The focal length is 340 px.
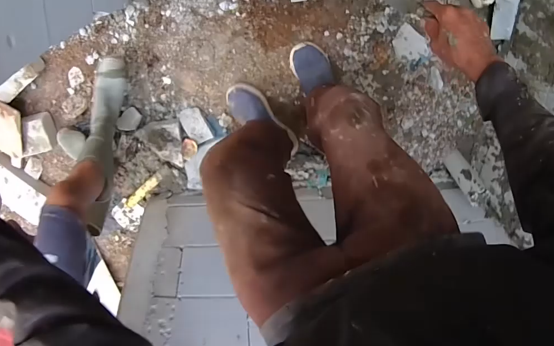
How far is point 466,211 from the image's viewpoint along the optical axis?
1167mm

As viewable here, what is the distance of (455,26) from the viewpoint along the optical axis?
394mm

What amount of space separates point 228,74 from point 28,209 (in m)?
0.99

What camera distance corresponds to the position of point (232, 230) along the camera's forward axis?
53.7 centimetres

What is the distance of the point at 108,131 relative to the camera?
0.90 meters

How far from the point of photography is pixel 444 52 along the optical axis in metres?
0.42

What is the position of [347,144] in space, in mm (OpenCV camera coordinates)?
(116, -47, 550)

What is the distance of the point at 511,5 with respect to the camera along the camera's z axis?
0.76m

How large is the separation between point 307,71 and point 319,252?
2.077ft

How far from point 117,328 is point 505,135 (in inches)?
20.36

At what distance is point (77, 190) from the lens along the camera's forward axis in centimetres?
62.2

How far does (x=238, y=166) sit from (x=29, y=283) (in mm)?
388

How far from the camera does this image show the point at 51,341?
0.821 ft

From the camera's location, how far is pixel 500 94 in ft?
1.17

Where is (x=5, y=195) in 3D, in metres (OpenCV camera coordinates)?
(-1.164, 0.118, 1.114)

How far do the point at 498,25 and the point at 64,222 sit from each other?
1331 millimetres

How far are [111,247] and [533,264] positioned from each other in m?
1.54

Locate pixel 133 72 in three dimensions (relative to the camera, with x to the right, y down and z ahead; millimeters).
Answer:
(-470, -314, 1002)
